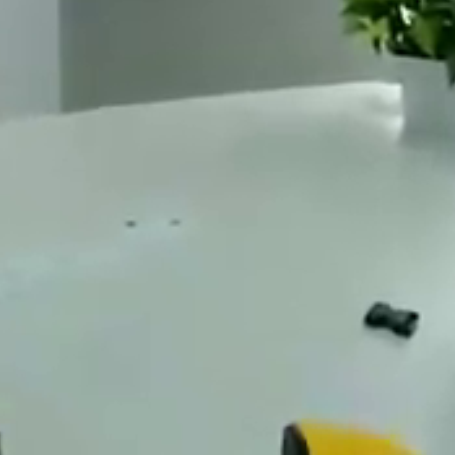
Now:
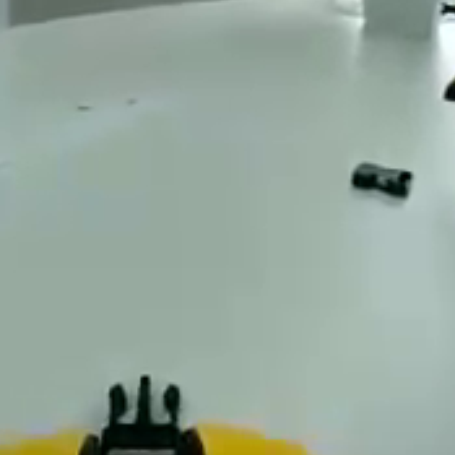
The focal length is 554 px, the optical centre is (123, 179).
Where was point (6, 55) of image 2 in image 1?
[57, 147]
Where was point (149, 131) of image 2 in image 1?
[187, 251]
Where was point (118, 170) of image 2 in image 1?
[155, 293]
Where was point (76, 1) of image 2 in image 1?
[127, 76]
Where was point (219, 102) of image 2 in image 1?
[254, 221]
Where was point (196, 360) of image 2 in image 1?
out of view
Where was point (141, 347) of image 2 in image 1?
out of view
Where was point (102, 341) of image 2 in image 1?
out of view
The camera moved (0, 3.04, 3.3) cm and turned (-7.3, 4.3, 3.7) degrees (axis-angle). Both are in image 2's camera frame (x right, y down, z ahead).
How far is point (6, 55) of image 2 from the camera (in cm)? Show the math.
Same point in image 1: (57, 147)
Lens distortion: too large to triangulate
Depth: about 67.1 cm
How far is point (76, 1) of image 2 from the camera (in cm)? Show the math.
Same point in image 1: (127, 76)
Lens distortion: too large to triangulate
Depth: about 308.9 cm
